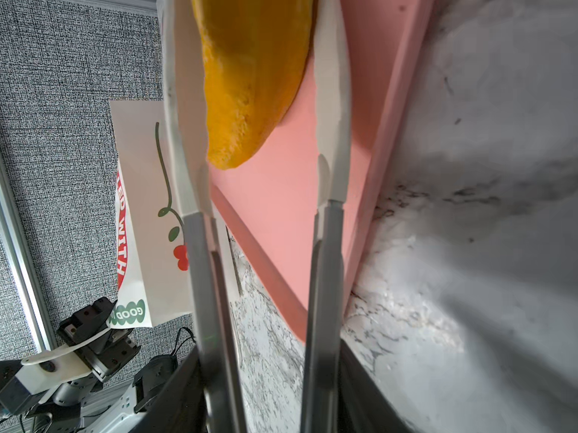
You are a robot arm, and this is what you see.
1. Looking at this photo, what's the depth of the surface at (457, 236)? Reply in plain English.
The picture puts the surface at (457, 236) at a depth of 8.7 centimeters.
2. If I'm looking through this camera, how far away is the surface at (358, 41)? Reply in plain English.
The surface at (358, 41) sits 10.2 centimeters from the camera.
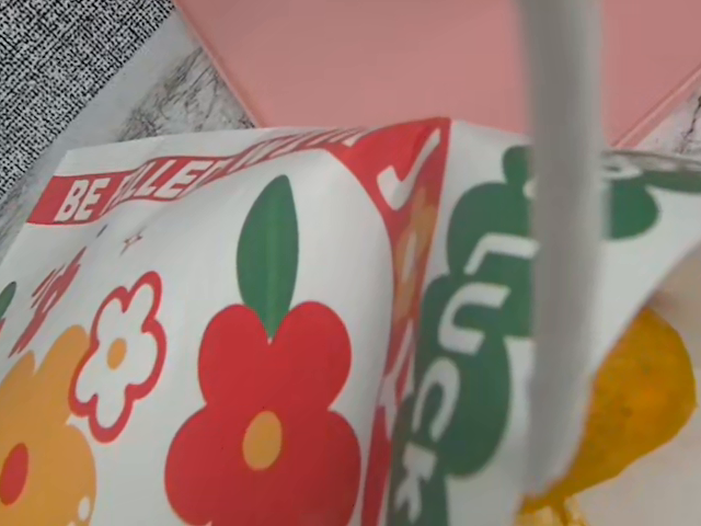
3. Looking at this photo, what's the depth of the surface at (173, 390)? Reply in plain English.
The picture puts the surface at (173, 390) at a depth of 15.1 centimeters.
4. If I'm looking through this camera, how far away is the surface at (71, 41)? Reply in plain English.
The surface at (71, 41) sits 54.5 centimeters from the camera.
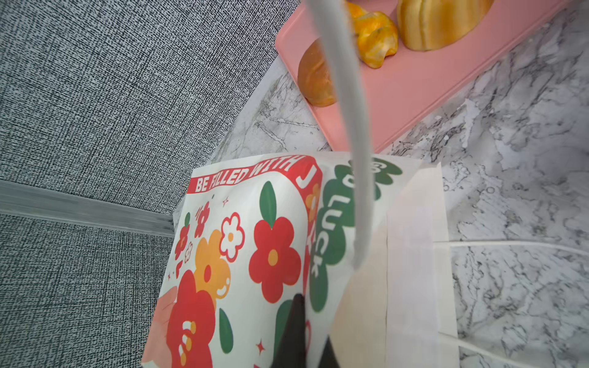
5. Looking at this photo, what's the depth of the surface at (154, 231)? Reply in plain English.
The picture puts the surface at (154, 231) at a depth of 55.9 centimeters.
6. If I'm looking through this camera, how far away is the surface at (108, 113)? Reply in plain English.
The surface at (108, 113) sits 40.7 centimeters from the camera.
